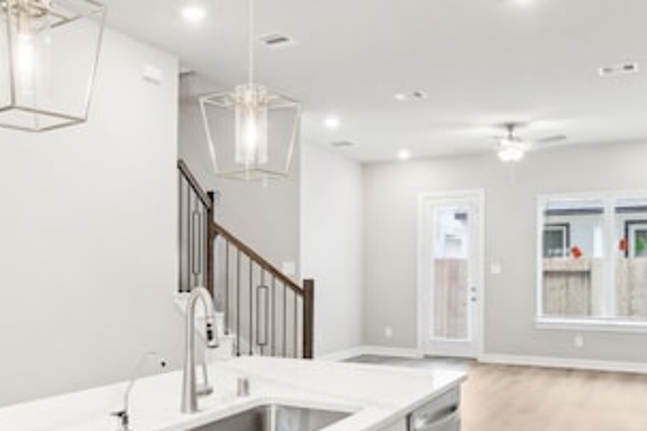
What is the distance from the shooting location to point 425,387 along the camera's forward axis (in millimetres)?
2412

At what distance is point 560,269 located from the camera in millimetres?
8965

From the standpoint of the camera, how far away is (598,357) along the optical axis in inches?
338

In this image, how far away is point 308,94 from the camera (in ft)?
20.9

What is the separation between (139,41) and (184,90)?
1.61 meters

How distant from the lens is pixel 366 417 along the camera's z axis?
1.96m

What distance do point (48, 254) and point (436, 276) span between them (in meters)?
6.52

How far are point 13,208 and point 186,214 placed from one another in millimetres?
2204

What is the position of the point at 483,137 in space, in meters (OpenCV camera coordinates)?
(1.87, -0.90, 8.29)

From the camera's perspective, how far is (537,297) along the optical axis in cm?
893

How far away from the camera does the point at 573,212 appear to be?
899cm

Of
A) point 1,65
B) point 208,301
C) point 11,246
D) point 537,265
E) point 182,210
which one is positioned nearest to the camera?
point 1,65

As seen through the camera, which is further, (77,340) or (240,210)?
(240,210)

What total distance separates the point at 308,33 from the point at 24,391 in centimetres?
293

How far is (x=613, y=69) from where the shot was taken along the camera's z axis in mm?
5614

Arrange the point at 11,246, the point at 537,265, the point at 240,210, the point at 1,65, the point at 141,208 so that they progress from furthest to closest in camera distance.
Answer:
the point at 537,265 → the point at 240,210 → the point at 141,208 → the point at 11,246 → the point at 1,65

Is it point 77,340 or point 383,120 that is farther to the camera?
point 383,120

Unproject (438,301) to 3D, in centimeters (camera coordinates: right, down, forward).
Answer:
(159, 122, 959)

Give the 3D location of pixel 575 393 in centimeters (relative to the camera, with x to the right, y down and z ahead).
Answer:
(254, 181, 695)

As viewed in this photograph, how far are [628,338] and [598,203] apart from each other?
1.70 meters

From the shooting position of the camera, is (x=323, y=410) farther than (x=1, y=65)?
Yes

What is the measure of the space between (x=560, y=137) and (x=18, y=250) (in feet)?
21.2

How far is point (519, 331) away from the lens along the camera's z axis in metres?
9.00
